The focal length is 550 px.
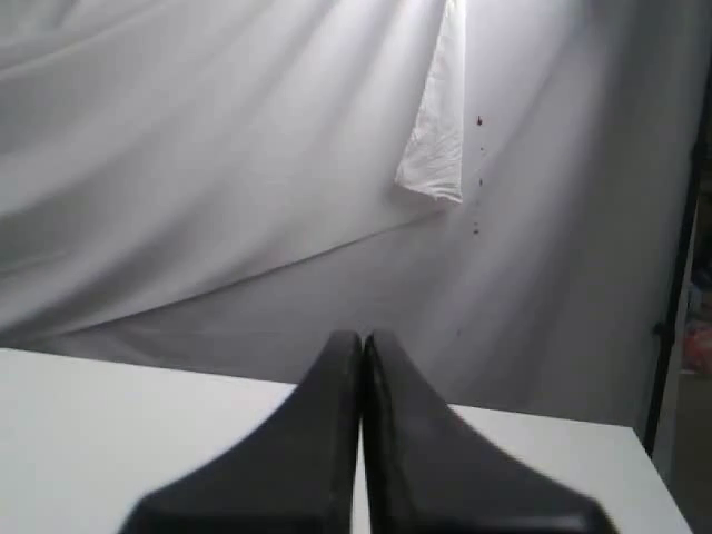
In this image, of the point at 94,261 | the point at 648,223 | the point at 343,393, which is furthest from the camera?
the point at 94,261

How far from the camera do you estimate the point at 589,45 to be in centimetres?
113.8

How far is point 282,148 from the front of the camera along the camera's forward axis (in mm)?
1222

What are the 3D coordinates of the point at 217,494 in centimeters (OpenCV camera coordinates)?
(-1.4, 2.5, 5.5)

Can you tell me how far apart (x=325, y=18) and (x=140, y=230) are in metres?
0.637

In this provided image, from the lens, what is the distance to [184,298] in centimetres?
133.0

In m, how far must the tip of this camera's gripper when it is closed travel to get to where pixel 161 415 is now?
0.644

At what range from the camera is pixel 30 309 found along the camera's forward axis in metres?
1.355

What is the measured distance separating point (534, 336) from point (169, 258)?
881 mm

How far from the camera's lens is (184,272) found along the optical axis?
131.4 centimetres

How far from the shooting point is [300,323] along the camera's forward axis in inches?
52.36

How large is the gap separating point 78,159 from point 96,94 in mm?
156

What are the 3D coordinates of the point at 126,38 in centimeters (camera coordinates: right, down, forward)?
(-48.4, -43.5, 116.8)

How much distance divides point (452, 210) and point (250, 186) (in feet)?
1.511

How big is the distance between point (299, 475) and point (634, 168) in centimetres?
130.7

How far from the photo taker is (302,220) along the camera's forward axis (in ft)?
4.147

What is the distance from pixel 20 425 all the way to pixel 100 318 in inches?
29.45

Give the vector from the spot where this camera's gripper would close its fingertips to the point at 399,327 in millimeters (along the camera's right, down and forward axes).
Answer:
(105, 166, 1195)

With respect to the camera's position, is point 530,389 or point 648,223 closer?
point 648,223

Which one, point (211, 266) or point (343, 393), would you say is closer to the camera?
point (343, 393)

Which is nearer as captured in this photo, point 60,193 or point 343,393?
point 343,393

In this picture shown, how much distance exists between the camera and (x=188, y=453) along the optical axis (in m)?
0.617

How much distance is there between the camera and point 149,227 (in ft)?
4.213

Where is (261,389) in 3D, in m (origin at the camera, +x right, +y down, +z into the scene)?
(-0.131, 0.204, 0.769)

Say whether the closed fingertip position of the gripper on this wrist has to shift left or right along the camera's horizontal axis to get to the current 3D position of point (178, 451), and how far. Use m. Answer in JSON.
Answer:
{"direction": "left", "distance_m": 0.200}

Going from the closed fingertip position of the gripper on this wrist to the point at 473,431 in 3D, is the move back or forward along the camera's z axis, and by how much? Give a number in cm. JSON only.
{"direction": "back", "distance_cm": 4.5}

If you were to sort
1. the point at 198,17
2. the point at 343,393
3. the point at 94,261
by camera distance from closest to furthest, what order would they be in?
the point at 343,393
the point at 198,17
the point at 94,261
